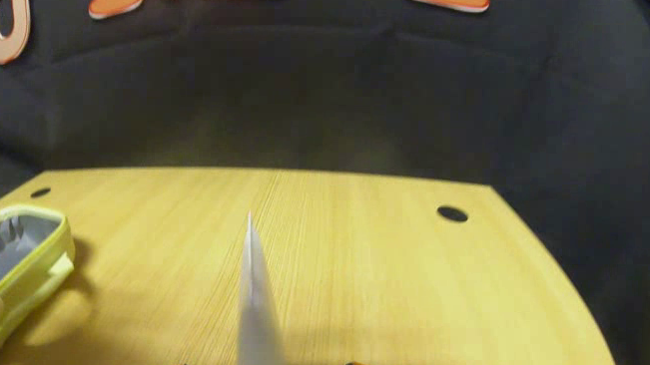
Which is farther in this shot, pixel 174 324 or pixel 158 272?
pixel 158 272

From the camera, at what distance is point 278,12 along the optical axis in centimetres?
44.6

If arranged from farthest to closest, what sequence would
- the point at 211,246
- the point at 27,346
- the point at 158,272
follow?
1. the point at 211,246
2. the point at 158,272
3. the point at 27,346

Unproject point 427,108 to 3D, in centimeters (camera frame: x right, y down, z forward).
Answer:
(18.6, -15.3, 54.2)

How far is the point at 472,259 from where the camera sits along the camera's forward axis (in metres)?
0.398

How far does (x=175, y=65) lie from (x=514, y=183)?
0.711 m

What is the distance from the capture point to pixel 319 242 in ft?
1.357

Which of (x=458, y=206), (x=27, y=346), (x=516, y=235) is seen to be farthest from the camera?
(x=458, y=206)

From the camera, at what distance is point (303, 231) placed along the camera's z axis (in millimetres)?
433

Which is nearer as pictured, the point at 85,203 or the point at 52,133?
the point at 85,203

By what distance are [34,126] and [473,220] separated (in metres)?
0.942

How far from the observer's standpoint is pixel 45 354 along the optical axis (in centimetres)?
17.9

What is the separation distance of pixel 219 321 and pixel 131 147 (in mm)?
501

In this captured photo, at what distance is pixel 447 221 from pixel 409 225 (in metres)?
0.072

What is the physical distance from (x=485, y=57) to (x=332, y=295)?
0.508 m

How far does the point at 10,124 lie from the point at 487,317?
3.294ft

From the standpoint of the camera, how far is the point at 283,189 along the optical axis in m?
0.546

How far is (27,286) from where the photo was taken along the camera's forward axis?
0.214 metres

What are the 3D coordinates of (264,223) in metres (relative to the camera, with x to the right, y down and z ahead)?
(-0.086, 0.066, 0.446)

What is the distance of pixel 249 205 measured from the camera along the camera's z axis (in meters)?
0.491

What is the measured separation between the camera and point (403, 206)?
522mm

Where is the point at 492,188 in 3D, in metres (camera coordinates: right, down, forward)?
(0.363, 0.000, 0.628)
